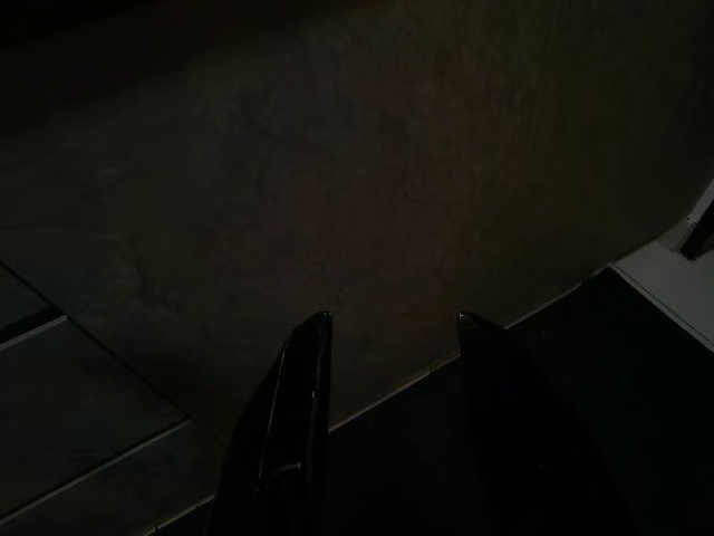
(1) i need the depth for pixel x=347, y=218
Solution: 437mm
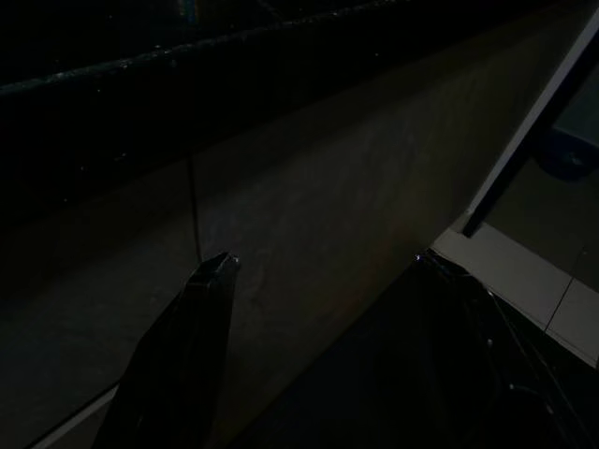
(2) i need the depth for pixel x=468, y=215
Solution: 1158mm
